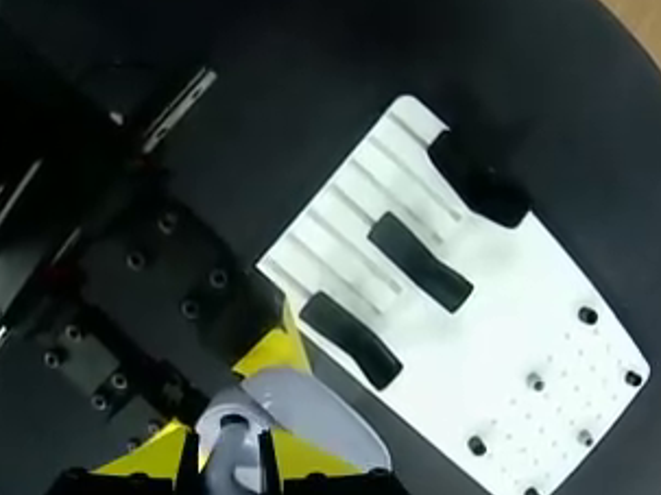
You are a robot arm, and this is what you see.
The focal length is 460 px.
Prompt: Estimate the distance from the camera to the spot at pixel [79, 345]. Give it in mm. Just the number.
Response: 122

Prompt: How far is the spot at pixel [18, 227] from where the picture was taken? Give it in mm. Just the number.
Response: 105

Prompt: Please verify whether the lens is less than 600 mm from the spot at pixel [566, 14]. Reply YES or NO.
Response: YES.

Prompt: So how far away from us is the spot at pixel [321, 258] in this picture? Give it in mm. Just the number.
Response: 281

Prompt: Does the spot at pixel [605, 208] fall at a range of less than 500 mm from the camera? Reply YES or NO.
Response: YES.

